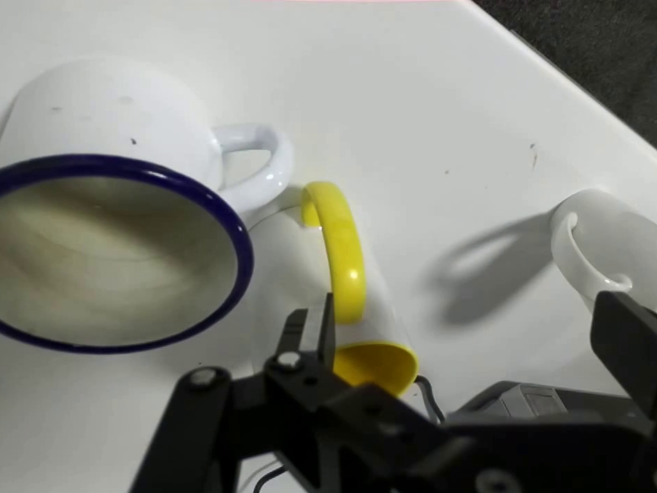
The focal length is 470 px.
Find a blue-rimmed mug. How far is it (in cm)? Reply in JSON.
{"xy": [95, 201], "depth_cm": 21.4}
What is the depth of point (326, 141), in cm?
24.1
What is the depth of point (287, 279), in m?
0.228
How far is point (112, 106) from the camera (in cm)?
15.8
